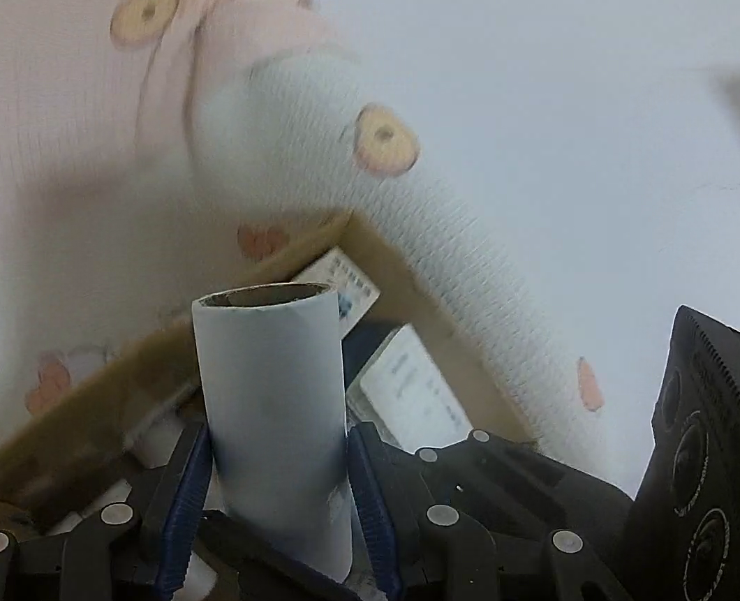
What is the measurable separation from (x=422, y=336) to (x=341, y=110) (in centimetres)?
18.7

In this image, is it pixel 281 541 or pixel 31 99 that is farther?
pixel 31 99

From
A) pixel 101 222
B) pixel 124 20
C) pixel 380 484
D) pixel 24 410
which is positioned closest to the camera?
pixel 380 484

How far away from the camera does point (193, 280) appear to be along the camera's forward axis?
40.4 centimetres

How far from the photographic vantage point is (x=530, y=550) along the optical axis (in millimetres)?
76

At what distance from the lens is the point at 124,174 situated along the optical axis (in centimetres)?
37.7

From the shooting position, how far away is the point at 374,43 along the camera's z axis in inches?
14.52

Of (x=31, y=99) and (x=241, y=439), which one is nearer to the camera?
(x=241, y=439)

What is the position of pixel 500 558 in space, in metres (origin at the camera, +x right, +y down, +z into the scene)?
(0.029, 0.052, 0.074)

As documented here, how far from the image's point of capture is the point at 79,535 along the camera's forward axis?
60mm

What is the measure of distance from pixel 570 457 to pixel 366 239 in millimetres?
255

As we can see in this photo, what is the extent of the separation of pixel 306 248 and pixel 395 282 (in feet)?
0.242

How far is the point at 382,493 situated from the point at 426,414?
0.732 feet

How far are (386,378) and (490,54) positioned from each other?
1.032 ft

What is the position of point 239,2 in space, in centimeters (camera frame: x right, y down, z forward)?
(-10.0, -26.8, 30.0)

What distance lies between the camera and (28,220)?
29.8cm

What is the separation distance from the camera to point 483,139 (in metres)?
0.360

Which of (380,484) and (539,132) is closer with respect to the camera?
(380,484)

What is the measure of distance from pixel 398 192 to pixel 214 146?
17.3cm

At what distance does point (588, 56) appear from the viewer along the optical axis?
12.83 inches

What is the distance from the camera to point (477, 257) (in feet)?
1.070

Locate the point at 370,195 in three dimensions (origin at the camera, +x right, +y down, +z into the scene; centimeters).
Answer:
(0.2, -8.0, 32.0)

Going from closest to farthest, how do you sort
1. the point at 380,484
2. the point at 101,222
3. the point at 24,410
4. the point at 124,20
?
the point at 380,484, the point at 24,410, the point at 124,20, the point at 101,222
